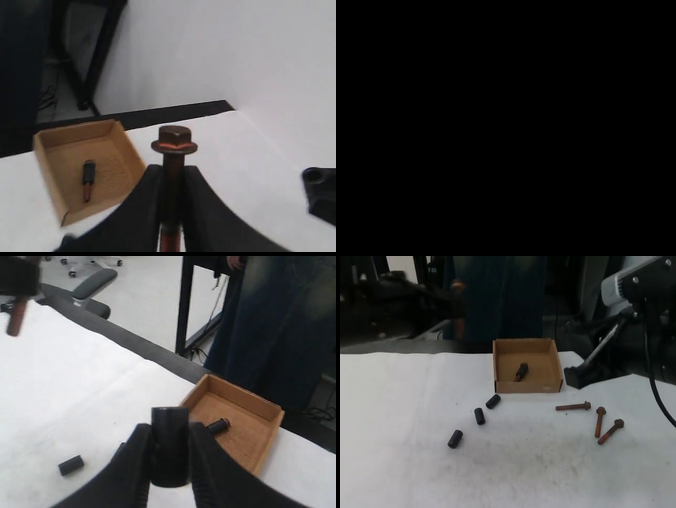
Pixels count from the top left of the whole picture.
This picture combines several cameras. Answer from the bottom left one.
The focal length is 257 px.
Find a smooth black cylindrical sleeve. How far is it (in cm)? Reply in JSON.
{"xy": [170, 445], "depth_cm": 10.7}
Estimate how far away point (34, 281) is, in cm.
17.9
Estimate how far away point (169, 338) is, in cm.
190.3
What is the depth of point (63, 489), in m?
0.367
